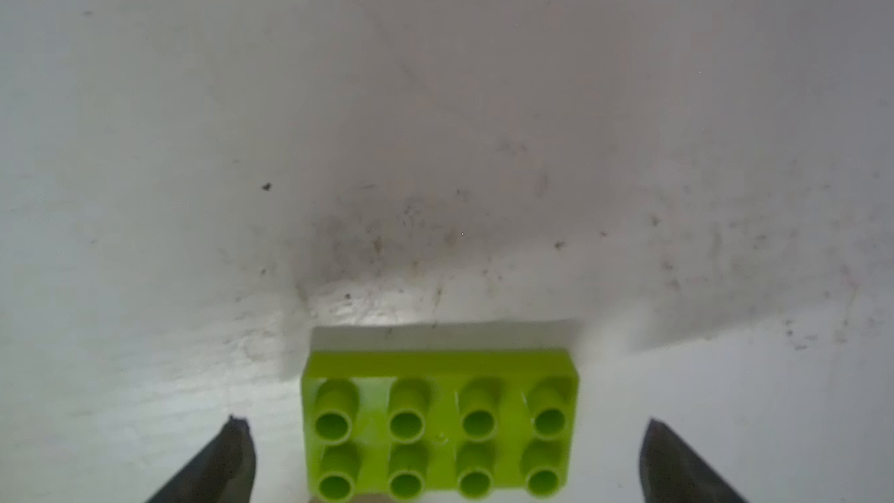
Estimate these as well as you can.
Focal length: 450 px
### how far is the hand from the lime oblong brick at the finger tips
0.4 in

